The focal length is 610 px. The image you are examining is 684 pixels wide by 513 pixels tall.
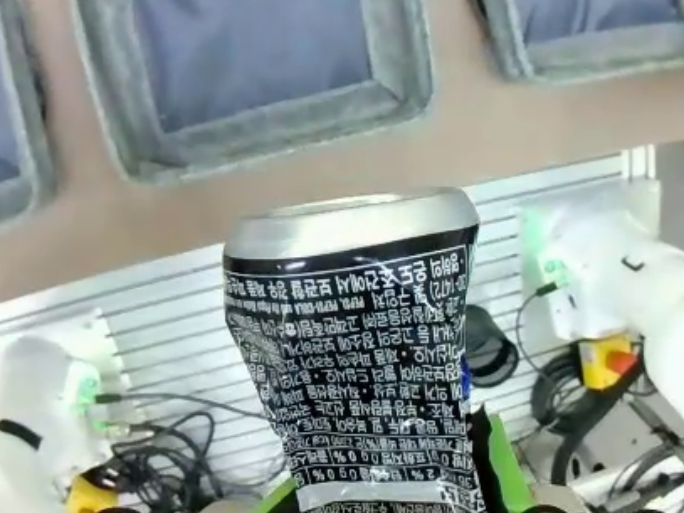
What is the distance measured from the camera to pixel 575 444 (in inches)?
36.86

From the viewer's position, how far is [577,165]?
2.606 ft

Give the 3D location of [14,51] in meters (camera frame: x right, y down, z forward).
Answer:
(-0.281, -0.178, 0.451)

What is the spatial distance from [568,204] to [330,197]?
385 millimetres

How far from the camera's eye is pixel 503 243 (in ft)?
2.717

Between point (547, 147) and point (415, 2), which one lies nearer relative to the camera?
point (415, 2)

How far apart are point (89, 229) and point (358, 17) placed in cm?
33.7

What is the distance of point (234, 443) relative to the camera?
878 mm

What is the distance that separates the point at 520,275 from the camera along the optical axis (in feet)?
2.792

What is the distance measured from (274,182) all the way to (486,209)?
328 mm

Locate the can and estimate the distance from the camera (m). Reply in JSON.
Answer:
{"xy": [355, 438], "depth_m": 0.113}

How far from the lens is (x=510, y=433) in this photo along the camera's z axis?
3.215 feet

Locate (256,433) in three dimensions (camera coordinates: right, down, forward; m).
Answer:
(-0.130, 0.262, 0.880)

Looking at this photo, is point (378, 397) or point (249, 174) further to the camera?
point (249, 174)

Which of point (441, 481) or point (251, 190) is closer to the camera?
point (441, 481)

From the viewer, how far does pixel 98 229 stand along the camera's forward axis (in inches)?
23.15

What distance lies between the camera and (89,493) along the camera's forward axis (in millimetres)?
838

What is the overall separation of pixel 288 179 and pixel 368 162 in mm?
83
